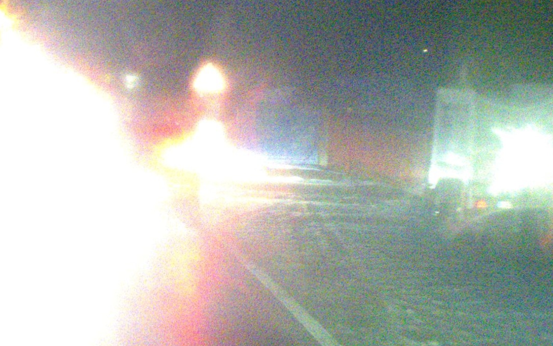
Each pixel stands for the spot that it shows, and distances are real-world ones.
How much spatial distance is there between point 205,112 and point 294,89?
2757 mm

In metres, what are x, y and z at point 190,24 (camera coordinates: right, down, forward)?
(-2.57, -4.39, 52.90)

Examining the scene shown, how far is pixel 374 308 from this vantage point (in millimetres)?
15073

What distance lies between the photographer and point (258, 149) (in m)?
53.2

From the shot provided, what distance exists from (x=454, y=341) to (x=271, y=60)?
4076 centimetres

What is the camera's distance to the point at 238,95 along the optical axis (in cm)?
5319

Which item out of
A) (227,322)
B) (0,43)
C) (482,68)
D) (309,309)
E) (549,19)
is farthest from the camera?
(0,43)

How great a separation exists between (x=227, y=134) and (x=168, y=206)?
28.9 m

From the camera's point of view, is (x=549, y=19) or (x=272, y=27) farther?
(x=272, y=27)

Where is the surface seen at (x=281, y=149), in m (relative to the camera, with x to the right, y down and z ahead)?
(0.14, -0.70, 53.26)

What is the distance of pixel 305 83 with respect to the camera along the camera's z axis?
174ft

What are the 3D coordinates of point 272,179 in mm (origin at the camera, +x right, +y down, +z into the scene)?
(-112, 189, 53308)

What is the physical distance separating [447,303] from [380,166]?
111 ft

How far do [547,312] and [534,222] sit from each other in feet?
37.6

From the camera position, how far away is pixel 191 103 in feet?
174

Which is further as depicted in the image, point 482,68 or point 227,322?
point 482,68

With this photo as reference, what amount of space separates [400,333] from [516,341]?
3.34 feet

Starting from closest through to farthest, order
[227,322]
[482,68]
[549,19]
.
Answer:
[227,322]
[549,19]
[482,68]

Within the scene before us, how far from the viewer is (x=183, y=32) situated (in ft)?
174

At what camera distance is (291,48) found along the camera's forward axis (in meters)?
53.1

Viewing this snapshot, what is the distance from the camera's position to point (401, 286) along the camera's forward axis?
55.6 feet

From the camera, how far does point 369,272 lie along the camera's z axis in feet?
62.4

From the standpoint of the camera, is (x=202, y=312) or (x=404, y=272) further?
(x=404, y=272)
